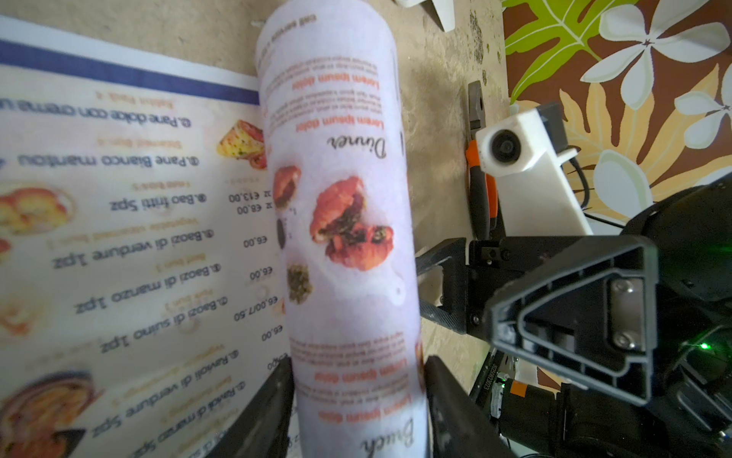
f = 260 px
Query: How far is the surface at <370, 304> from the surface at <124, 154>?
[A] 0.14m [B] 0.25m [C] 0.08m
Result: [C]
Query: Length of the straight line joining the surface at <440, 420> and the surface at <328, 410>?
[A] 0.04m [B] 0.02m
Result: [A]
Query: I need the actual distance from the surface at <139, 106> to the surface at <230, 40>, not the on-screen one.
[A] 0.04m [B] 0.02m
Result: [A]
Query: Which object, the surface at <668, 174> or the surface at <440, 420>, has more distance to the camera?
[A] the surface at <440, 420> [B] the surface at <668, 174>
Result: [B]
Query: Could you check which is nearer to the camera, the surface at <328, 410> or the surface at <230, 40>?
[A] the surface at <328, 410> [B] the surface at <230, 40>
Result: [A]
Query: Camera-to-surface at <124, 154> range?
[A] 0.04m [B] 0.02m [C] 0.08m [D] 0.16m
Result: [C]
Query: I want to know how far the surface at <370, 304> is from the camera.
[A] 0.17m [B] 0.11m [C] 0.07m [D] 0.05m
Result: [C]
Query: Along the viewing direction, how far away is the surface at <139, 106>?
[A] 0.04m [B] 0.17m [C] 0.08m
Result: [C]
